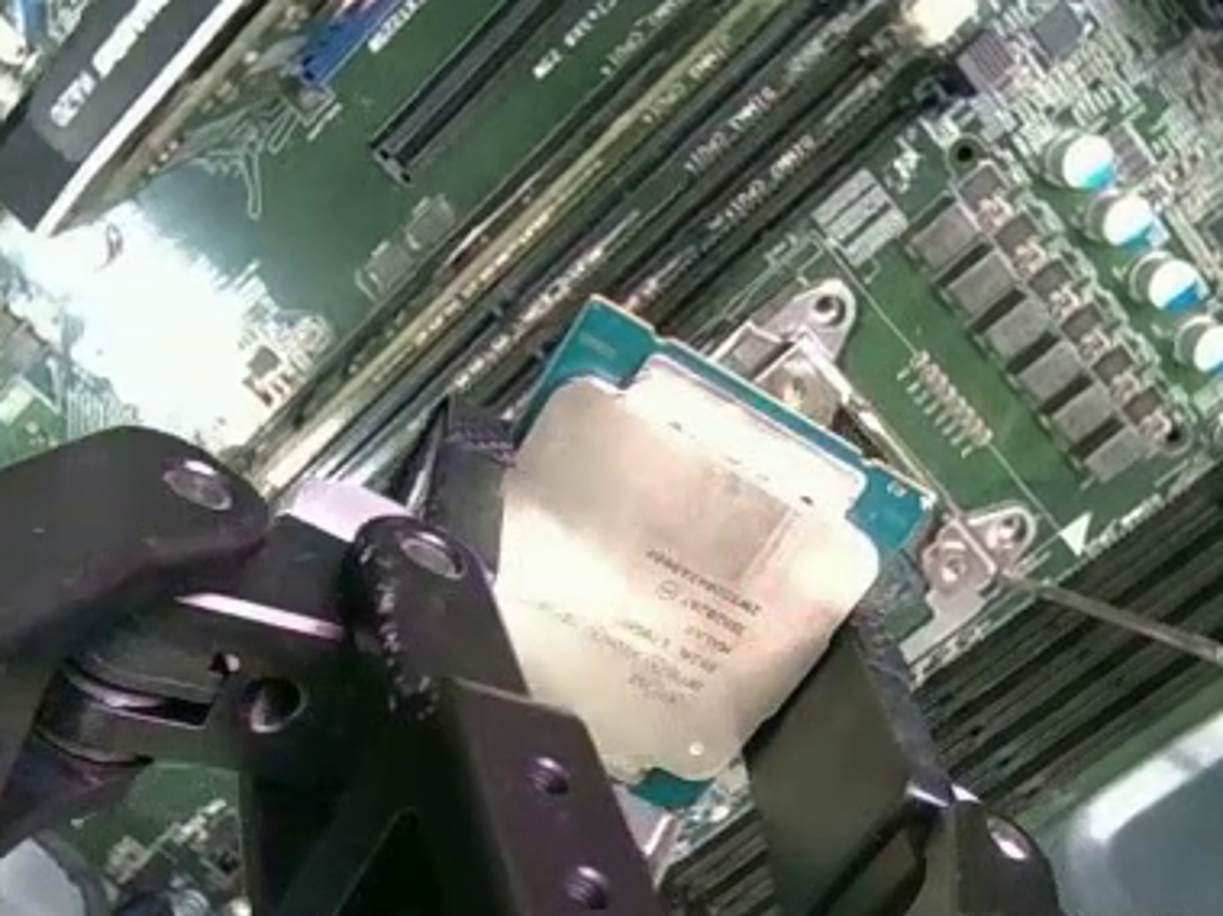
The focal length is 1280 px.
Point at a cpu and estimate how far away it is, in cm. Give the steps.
Pixel: (679, 604)
Edges: (507, 471), (814, 660)
Size in the image = √((814 - 507)² + (660 - 471)²) = 361 px
True size ≈ 4.3 cm
Distance from the camera = focal length · true size / size in the image = 1280 · 4.3 / 361 = 15.2 cm
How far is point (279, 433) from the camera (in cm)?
23.0
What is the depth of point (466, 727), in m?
0.089
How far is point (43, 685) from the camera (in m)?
0.091
